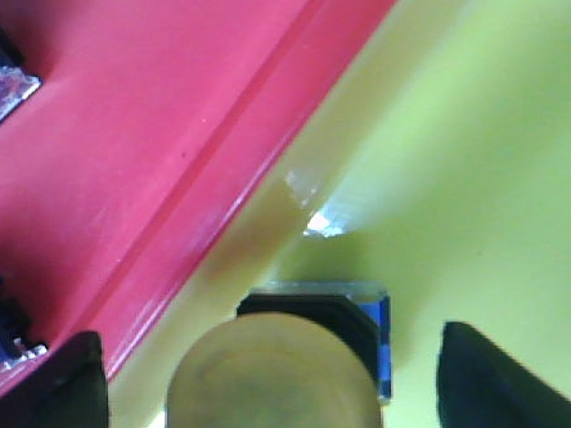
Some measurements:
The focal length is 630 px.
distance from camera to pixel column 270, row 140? 15.1cm
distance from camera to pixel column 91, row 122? 19.0cm
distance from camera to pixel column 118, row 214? 19.0cm
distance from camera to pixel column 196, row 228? 15.5cm
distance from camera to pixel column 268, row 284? 18.3cm
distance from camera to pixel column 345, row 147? 17.7cm
